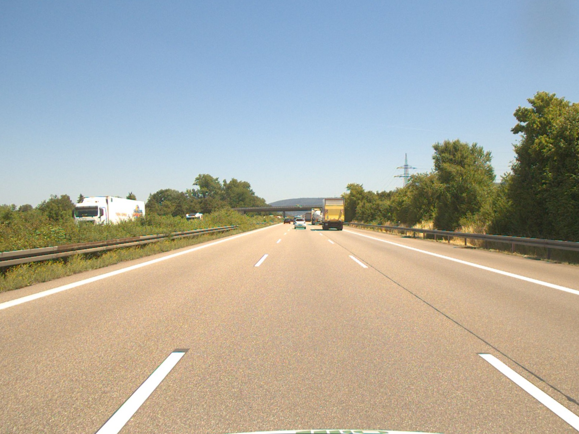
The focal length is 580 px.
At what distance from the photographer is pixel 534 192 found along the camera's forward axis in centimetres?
3102

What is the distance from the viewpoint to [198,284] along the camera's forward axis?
1360 centimetres

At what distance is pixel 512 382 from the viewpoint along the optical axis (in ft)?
18.2

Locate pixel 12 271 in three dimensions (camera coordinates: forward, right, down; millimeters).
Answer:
(14768, -6851, 1286)

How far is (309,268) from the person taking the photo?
18034 millimetres

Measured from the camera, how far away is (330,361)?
624 cm

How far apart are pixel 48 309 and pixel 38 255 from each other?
5.41m

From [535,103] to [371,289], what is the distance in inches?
904

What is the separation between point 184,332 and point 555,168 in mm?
25431

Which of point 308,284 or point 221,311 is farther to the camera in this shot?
point 308,284

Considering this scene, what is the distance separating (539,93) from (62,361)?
1226 inches

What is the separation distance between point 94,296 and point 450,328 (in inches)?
271

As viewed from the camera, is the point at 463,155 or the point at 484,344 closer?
the point at 484,344

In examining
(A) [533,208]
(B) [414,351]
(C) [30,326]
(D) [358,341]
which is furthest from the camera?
(A) [533,208]

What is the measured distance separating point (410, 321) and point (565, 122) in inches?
901

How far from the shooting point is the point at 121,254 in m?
20.3

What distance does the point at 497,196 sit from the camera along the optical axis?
1580 inches

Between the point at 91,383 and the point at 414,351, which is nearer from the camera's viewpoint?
the point at 91,383

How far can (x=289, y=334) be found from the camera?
7748 mm

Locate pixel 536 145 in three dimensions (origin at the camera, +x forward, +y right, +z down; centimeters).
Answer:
(2973, 1279, -350)

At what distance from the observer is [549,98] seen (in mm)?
28966

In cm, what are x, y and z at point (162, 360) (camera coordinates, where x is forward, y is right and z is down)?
(638, -137, 147)

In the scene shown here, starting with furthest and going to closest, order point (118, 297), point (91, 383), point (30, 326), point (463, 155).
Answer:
1. point (463, 155)
2. point (118, 297)
3. point (30, 326)
4. point (91, 383)
